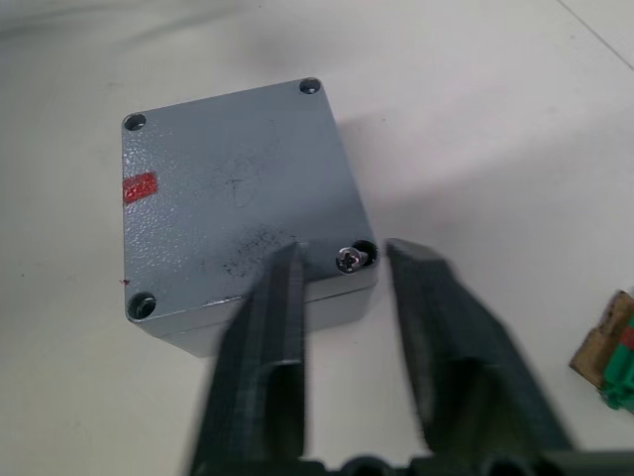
### Compute the depth of the lid at pixel (x=233, y=193) in camera coordinates. [millimeters] Digits only.
118

### Compute the depth of the spot at pixel (x=137, y=178) in camera coordinates. [millimeters] Digits only.
123

### Compute the depth of the spot at pixel (x=512, y=130) in camera coordinates. [millimeters] Digits only.
187

### Compute the depth of the corner screw at pixel (x=347, y=260) in camera coordinates. [millimeters] Digits only.
103

